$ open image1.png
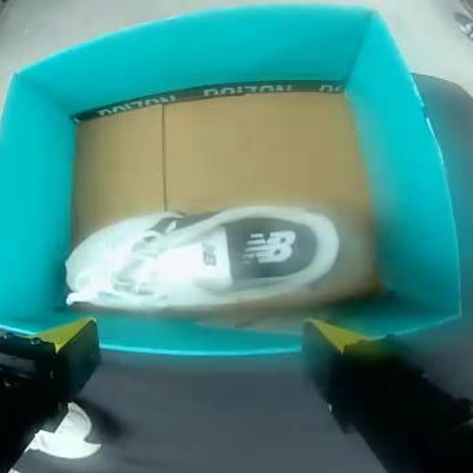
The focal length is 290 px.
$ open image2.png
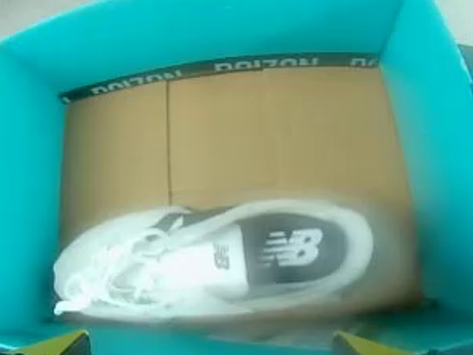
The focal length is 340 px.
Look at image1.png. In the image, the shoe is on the left.
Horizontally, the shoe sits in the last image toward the left.
